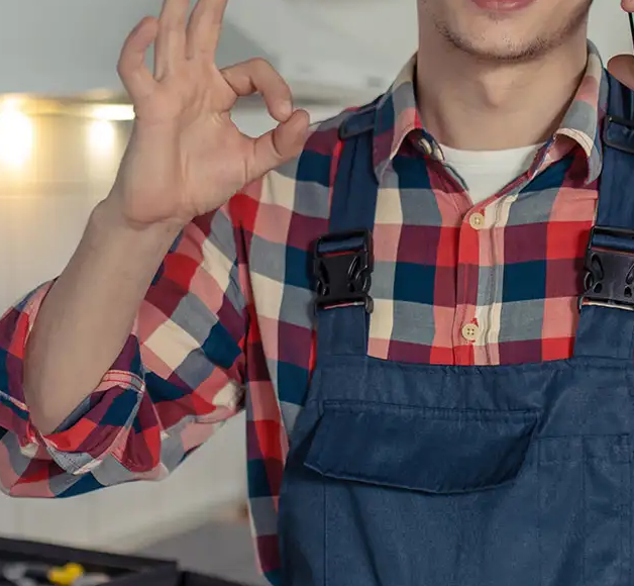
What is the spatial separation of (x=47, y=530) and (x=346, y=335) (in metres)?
1.22

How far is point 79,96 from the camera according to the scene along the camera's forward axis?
1920 millimetres

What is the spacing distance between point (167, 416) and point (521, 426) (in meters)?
0.34

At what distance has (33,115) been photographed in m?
2.21

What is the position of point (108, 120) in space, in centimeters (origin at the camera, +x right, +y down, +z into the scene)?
(-36, -30, 238)

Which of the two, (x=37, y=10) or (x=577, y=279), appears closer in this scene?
(x=577, y=279)

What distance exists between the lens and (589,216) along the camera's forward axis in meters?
1.14

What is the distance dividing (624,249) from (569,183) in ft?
0.34

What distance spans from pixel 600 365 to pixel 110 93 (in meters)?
1.00

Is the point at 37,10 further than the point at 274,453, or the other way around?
the point at 37,10

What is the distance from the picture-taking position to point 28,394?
1139mm

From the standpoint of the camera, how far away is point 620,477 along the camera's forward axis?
1.05 meters

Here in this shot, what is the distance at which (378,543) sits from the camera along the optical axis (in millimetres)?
1078

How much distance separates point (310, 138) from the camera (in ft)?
4.19

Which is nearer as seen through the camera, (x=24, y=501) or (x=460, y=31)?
(x=460, y=31)

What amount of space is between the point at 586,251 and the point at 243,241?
32 cm

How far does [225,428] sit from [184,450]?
1427 millimetres

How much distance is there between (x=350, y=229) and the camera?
118 cm

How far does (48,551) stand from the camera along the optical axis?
1871 mm

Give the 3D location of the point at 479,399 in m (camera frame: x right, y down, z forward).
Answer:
(0.13, 0.09, 1.10)

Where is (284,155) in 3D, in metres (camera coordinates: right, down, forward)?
(-0.03, -0.11, 1.10)
